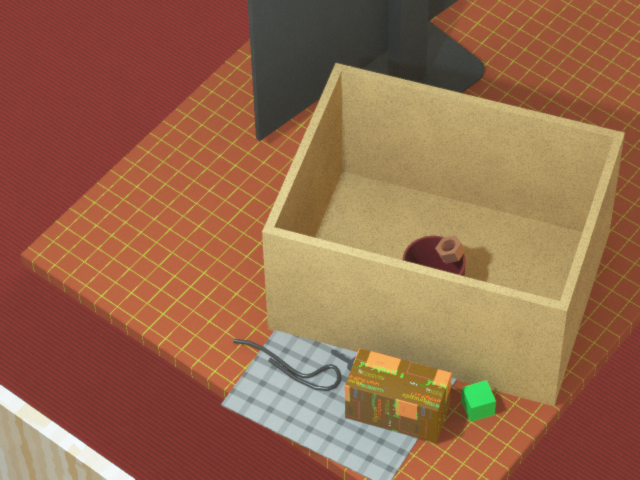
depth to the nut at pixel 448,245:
2.92 metres
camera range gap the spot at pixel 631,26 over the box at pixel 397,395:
0.48 metres
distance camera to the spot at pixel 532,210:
3.03 metres
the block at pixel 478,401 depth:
2.83 metres
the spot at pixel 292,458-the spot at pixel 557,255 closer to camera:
the spot at pixel 557,255
